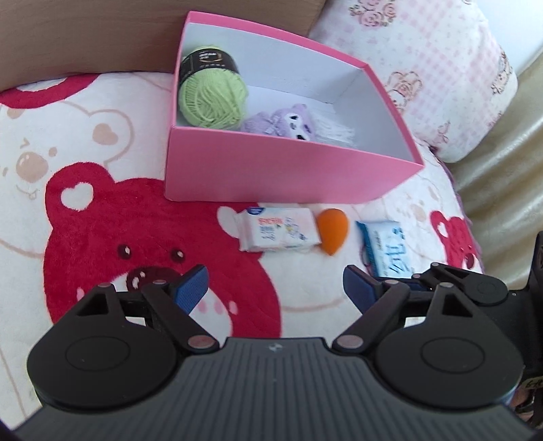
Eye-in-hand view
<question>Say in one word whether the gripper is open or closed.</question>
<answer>Open</answer>
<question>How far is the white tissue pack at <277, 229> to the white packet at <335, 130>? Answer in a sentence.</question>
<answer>A straight line from the white tissue pack at <277, 229> to the white packet at <335, 130> would be 186mm long.</answer>
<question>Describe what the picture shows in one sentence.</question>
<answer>A black gripper is over a red and white patterned fabric surface with two small packets and a small orange object near a pink box that has a green ball-like item and a purple item inside.</answer>
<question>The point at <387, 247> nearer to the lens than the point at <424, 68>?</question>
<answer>Yep</answer>
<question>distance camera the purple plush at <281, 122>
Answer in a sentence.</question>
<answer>The purple plush at <281, 122> has a depth from the camera of 296mm.</answer>
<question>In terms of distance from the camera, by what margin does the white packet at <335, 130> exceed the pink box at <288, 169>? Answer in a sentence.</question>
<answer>Measured from the camera, the white packet at <335, 130> sits behind the pink box at <288, 169> by 129mm.</answer>
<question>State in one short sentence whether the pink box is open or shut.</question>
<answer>The pink box is open.</answer>
